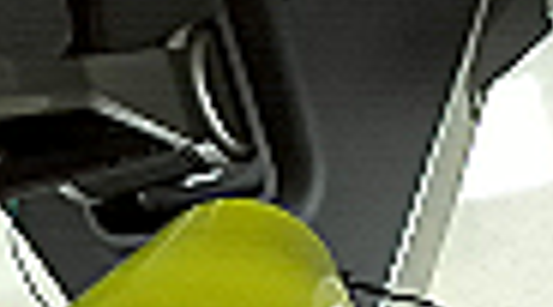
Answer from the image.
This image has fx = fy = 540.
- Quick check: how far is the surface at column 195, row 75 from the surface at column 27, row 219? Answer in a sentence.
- distance from the surface at column 195, row 75 to the surface at column 27, row 219 is roughly 0.340 m
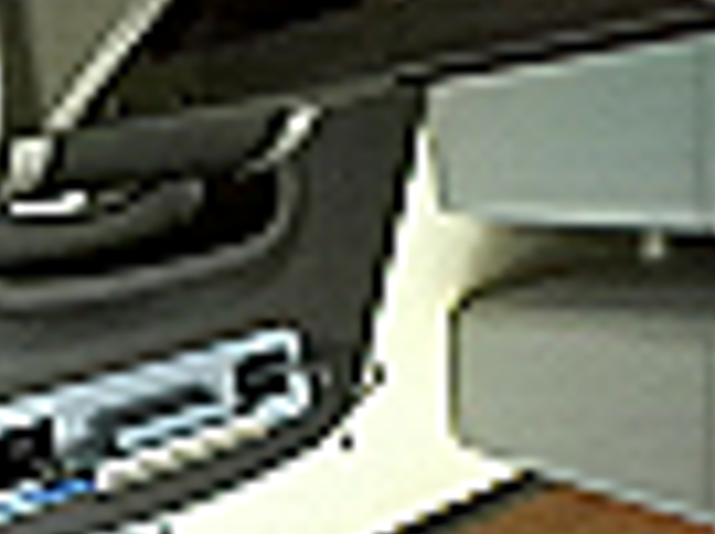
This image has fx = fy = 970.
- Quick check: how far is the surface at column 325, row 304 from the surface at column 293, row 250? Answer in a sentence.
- distance from the surface at column 325, row 304 to the surface at column 293, row 250 is roughly 0.043 m
